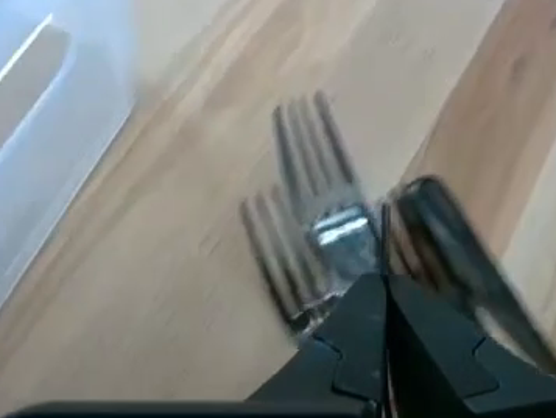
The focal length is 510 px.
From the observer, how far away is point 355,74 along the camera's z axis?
0.592 ft

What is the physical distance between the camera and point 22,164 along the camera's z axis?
0.471 feet

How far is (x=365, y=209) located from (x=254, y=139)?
4.3 centimetres

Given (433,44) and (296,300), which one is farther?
(433,44)

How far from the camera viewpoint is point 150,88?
0.560ft

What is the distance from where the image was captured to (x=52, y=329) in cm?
14.3

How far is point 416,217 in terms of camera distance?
0.160 meters

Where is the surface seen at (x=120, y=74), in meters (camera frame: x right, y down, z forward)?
(-0.050, -0.044, 0.171)

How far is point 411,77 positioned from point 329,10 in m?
0.040

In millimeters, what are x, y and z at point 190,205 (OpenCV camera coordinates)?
(-26, -1, 158)

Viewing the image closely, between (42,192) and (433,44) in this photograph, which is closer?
(42,192)

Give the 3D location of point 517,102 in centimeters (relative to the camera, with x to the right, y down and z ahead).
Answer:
(9.2, -4.1, 18.4)

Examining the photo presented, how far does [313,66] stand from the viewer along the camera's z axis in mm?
180

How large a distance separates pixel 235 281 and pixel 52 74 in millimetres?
87

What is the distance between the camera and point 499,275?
0.156 meters

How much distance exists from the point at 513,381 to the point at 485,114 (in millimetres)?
143

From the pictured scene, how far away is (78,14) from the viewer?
0.580ft

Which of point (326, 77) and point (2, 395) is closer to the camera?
point (2, 395)

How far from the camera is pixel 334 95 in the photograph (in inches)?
6.94

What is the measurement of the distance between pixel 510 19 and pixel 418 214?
10.1 centimetres

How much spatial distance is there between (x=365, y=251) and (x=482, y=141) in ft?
0.213
